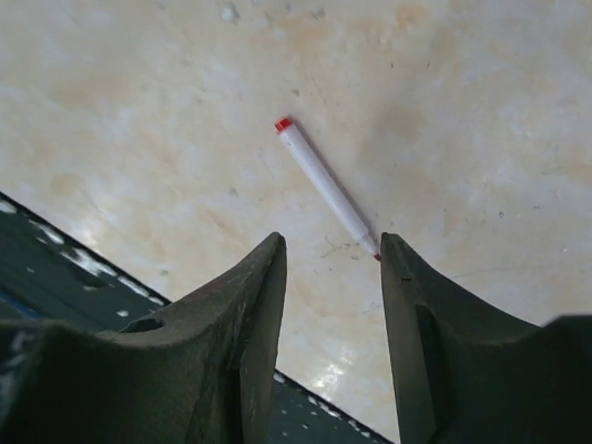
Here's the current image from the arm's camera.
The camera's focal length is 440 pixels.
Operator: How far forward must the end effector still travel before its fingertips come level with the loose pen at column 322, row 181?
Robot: Around 0.063 m.
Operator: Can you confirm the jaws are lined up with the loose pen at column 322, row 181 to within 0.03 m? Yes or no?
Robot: No.
